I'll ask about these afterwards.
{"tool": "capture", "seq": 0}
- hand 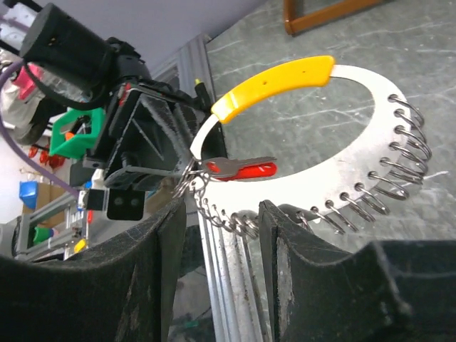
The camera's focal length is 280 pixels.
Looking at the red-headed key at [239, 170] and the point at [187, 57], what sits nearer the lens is the red-headed key at [239, 170].
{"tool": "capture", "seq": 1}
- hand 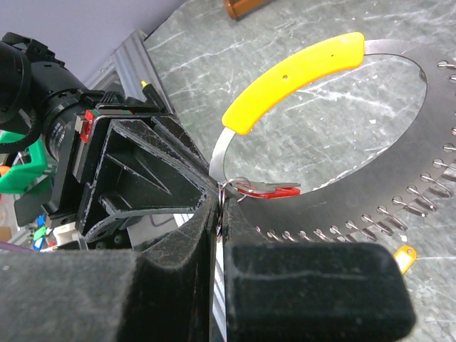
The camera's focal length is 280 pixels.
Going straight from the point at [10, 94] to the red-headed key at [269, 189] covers 18.5 cm.
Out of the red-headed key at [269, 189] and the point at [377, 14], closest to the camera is the red-headed key at [269, 189].
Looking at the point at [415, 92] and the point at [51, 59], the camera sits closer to the point at [51, 59].
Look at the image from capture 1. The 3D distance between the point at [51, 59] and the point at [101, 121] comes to 13.0 cm.
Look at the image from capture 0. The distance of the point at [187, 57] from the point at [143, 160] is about 57.9 cm.
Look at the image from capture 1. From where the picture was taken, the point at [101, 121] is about 15.9 cm away.
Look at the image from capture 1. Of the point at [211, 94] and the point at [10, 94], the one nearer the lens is the point at [10, 94].
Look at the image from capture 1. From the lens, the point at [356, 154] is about 41.8 cm away.
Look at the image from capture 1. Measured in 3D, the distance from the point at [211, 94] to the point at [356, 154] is 28.9 cm.
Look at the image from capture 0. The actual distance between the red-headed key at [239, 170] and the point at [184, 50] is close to 67.0 cm.
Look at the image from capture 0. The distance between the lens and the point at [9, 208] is 224.2 cm.
